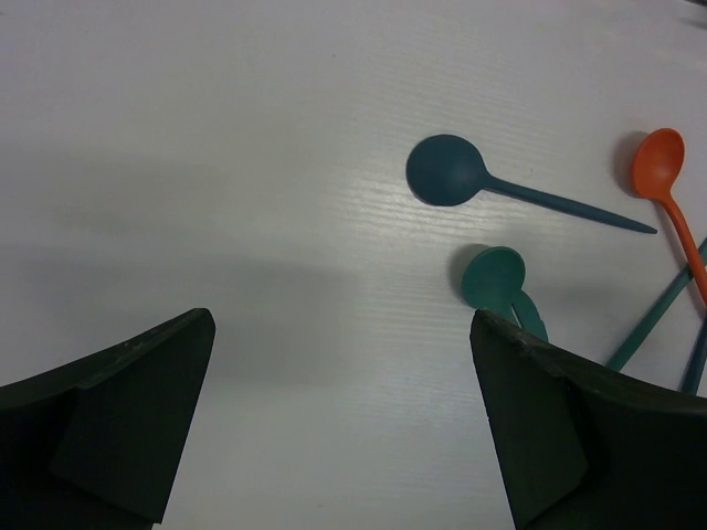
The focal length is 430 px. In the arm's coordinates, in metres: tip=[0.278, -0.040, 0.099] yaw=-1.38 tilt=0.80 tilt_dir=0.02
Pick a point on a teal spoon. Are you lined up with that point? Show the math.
Teal spoon: pixel (494, 276)
Where the gripper would land if lowered vertically: (317, 282)
Gap right in the image ≈ 0.105 m
Gap up in the image ≈ 0.002 m
Image right, in the arm's axes = (cos(yaw), sin(yaw)) = (cos(-1.38), sin(-1.38)) = (0.190, -0.982)
Image up, in the arm's axes = (-sin(yaw), cos(yaw)) = (0.982, 0.190)
Move = gap right · image right + gap up · image up = 0.105 · (0.190, -0.982) + 0.002 · (0.982, 0.190) = (0.022, -0.103) m
New position = tip + move = (0.278, -0.040) + (0.022, -0.103) = (0.300, -0.143) m
Distance to move = √(0.022² + (-0.103)²) = 0.105 m
Lined up (within 0.02 m)? 0.105 ≥ 0.02, so no
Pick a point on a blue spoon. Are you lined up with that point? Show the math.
Blue spoon: pixel (447, 171)
Where the gripper would land if lowered vertically: (317, 282)
Gap right in the image ≈ 0.073 m
Gap up in the image ≈ 0.063 m
Image right, in the arm's axes = (cos(yaw), sin(yaw)) = (cos(-1.38), sin(-1.38)) = (0.190, -0.982)
Image up, in the arm's axes = (-sin(yaw), cos(yaw)) = (0.982, 0.190)
Move = gap right · image right + gap up · image up = 0.073 · (0.190, -0.982) + 0.063 · (0.982, 0.190) = (0.076, -0.060) m
New position = tip + move = (0.278, -0.040) + (0.076, -0.060) = (0.354, -0.100) m
Distance to move = √(0.076² + (-0.060)²) = 0.097 m
Lined up (within 0.02 m)? 0.097 ≥ 0.02, so no
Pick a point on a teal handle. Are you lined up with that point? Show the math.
Teal handle: pixel (563, 204)
Where the gripper would land if lowered vertically: (317, 282)
Gap right in the image ≈ 0.153 m
Gap up in the image ≈ 0.045 m
Image right, in the arm's axes = (cos(yaw), sin(yaw)) = (cos(-1.38), sin(-1.38)) = (0.190, -0.982)
Image up, in the arm's axes = (-sin(yaw), cos(yaw)) = (0.982, 0.190)
Move = gap right · image right + gap up · image up = 0.153 · (0.190, -0.982) + 0.045 · (0.982, 0.190) = (0.073, -0.142) m
New position = tip + move = (0.278, -0.040) + (0.073, -0.142) = (0.351, -0.182) m
Distance to move = √(0.073² + (-0.142)²) = 0.160 m
Lined up (within 0.02 m)? 0.160 ≥ 0.02, so no
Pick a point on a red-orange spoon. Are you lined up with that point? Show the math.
Red-orange spoon: pixel (658, 157)
Where the gripper would land if lowered vertically: (317, 282)
Gap right in the image ≈ 0.213 m
Gap up in the image ≈ 0.074 m
Image right, in the arm's axes = (cos(yaw), sin(yaw)) = (cos(-1.38), sin(-1.38)) = (0.190, -0.982)
Image up, in the arm's axes = (-sin(yaw), cos(yaw)) = (0.982, 0.190)
Move = gap right · image right + gap up · image up = 0.213 · (0.190, -0.982) + 0.074 · (0.982, 0.190) = (0.113, -0.195) m
New position = tip + move = (0.278, -0.040) + (0.113, -0.195) = (0.391, -0.235) m
Distance to move = √(0.113² + (-0.195)²) = 0.225 m
Lined up (within 0.02 m)? 0.225 ≥ 0.02, so no
